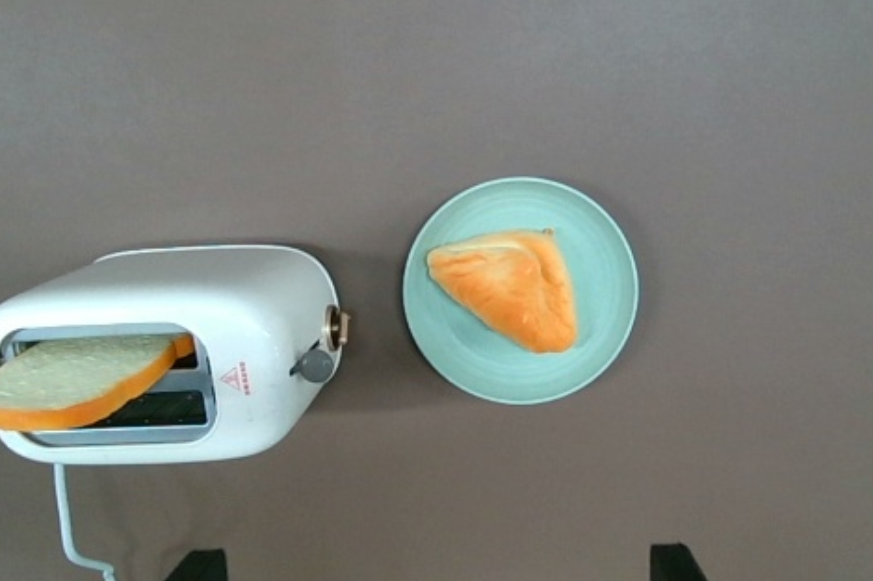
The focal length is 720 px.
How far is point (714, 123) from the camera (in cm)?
59.1
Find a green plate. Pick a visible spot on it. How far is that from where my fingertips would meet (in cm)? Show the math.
Where the fingertips would meet: pixel (446, 540), depth ≈ 15.5 cm
Green plate: pixel (606, 335), depth ≈ 62.6 cm
Forward = object depth − fingertip depth = 62.6 − 15.5 = 47.1 cm
Right of the fingertips ≈ 11.0 cm
Down from the fingertips ≈ -1.8 cm
Total distance = √(forward² + right² + down²) = √(47.1² + 11.0² + (-1.8)²) = 48.4 cm
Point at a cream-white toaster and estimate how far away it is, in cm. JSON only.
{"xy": [270, 349], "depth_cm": 48.7}
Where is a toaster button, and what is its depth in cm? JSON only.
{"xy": [316, 366], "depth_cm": 50.6}
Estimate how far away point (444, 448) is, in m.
0.673
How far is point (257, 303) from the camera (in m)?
0.491
